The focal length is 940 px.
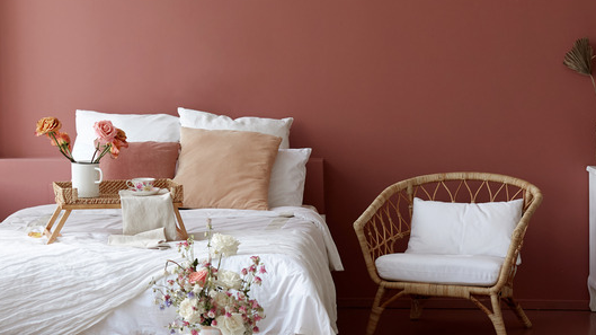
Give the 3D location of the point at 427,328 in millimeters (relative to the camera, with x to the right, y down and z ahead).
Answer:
(684, 851, 4903)

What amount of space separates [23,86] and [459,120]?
8.39 ft

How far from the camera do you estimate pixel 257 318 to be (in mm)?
3326

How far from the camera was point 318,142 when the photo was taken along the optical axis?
547cm

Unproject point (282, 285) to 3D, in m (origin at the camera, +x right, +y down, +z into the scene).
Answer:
(-0.06, 0.44, 3.46)

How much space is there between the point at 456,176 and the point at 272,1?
4.85 feet

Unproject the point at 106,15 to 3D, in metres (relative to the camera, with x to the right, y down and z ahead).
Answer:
(-1.11, -0.88, 5.55)

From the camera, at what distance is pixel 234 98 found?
18.0 ft

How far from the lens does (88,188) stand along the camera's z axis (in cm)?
401

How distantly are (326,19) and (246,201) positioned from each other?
1279 mm

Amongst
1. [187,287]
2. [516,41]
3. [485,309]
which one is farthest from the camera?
[516,41]

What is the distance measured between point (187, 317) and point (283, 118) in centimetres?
239

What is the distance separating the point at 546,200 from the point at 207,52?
2.14 metres

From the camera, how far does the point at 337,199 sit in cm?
548

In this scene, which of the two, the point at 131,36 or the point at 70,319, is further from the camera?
the point at 131,36

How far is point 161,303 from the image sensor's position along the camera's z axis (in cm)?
344

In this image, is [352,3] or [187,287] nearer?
[187,287]

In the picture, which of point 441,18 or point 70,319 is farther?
point 441,18

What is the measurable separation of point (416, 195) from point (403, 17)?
1.03 metres

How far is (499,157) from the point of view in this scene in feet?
17.6

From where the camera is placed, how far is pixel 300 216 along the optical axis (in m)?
4.63

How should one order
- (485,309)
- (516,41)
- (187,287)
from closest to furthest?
(187,287) → (485,309) → (516,41)

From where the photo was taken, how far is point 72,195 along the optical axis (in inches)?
155
